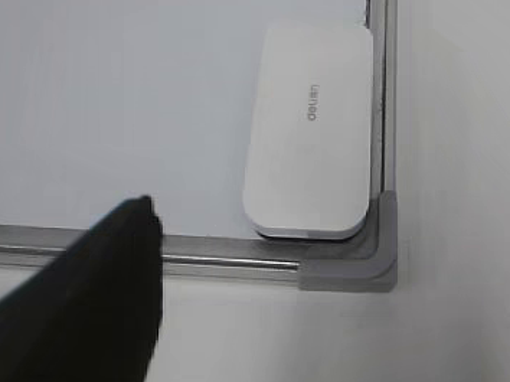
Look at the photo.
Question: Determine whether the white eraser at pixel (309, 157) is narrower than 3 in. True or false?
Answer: true

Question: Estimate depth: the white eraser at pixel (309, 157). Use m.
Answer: 0.34 m

